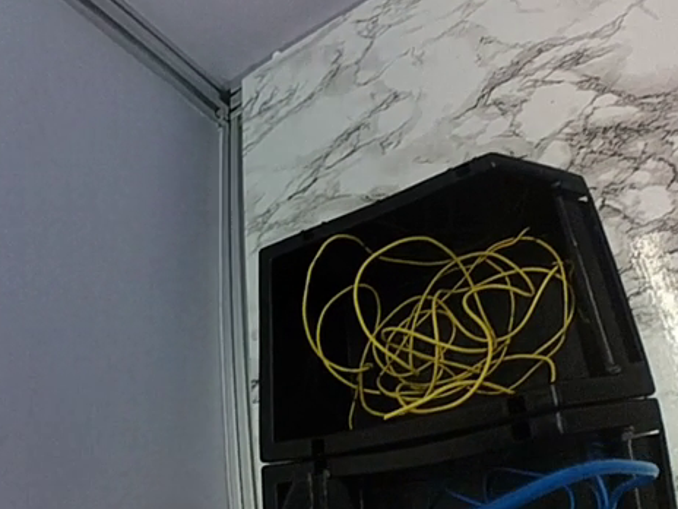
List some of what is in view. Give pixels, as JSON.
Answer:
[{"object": "yellow cable", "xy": [437, 322]}]

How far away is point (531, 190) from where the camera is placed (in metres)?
0.236

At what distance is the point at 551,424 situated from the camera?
162mm

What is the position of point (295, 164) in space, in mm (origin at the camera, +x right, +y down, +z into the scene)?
(-37, -77, 418)

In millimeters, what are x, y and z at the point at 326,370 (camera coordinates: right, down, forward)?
(-7, 67, 278)

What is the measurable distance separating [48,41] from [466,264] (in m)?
0.415

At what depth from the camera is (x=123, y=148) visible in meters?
0.427

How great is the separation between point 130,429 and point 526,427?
0.276 m

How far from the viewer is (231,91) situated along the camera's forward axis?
1.891ft

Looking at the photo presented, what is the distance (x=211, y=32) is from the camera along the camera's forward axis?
1.682 ft

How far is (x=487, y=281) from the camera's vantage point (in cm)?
27.2

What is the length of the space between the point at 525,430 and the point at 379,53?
1.171 feet

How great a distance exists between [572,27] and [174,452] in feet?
1.459

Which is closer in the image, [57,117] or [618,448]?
[618,448]

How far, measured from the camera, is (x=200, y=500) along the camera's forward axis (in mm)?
346

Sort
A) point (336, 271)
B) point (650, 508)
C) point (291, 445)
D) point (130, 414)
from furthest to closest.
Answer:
point (130, 414), point (336, 271), point (291, 445), point (650, 508)

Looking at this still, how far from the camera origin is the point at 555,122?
0.298 metres

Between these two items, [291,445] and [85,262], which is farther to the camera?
[85,262]
